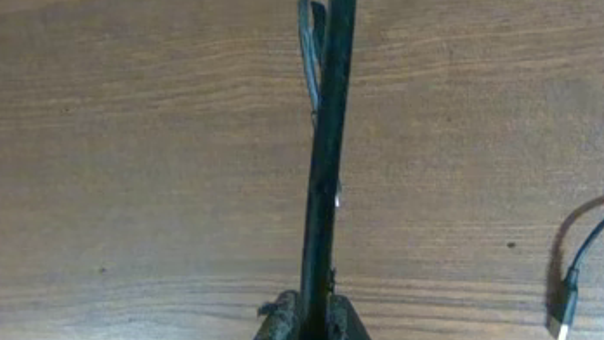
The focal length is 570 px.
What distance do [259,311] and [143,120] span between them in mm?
176

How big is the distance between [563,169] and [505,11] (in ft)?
0.37

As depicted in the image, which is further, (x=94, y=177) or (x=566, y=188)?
(x=94, y=177)

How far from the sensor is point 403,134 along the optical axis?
0.40 metres

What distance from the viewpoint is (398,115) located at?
0.40m

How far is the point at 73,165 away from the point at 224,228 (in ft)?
0.48

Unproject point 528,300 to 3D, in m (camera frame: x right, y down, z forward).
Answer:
(0.152, 0.087, 0.382)

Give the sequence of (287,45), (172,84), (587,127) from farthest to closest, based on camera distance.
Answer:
1. (172,84)
2. (287,45)
3. (587,127)

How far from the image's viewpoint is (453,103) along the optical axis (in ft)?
1.27

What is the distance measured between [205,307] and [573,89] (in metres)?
0.31

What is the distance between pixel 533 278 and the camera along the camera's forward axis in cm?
38.0

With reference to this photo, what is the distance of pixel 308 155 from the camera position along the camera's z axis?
419mm

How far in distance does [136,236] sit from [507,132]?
11.73 inches

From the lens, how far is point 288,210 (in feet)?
1.40

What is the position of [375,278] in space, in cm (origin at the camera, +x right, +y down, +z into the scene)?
(5.3, 7.7, 41.2)

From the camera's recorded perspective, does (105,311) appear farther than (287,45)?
Yes

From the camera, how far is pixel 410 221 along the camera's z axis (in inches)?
15.79

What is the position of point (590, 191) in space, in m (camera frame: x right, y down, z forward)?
(0.189, 0.014, 0.365)

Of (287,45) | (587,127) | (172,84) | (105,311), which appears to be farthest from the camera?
(105,311)

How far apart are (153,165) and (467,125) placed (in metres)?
0.25

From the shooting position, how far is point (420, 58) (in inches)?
15.35

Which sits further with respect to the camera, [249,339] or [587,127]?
[249,339]

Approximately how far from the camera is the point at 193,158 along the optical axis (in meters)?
0.45
